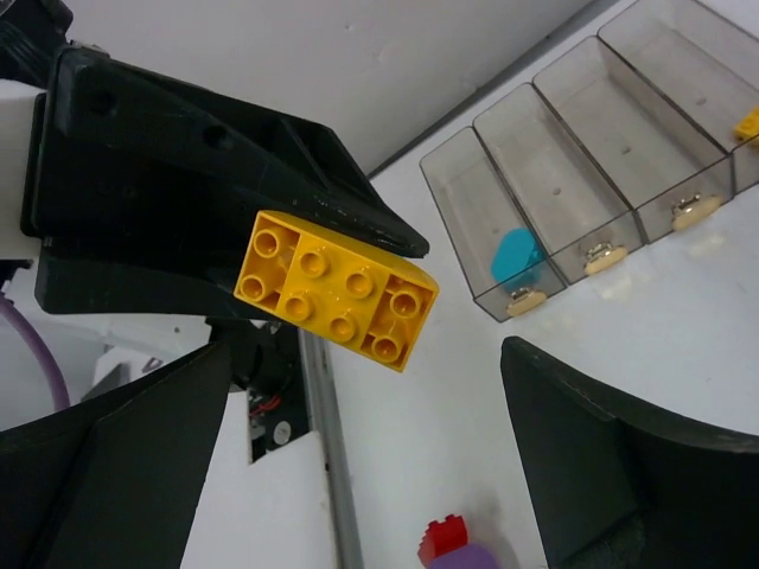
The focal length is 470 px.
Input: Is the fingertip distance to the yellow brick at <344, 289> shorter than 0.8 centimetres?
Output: No
